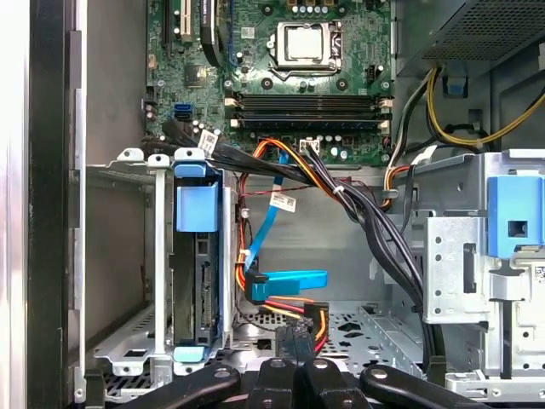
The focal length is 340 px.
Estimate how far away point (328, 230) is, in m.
0.353
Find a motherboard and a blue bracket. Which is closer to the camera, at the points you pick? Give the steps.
Motherboard: pixel (294, 72), depth ≈ 33.2 cm
Blue bracket: pixel (515, 196), depth ≈ 18.1 cm
Depths: 18.1 < 33.2
Closer: blue bracket
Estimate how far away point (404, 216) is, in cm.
26.5
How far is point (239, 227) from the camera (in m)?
0.275
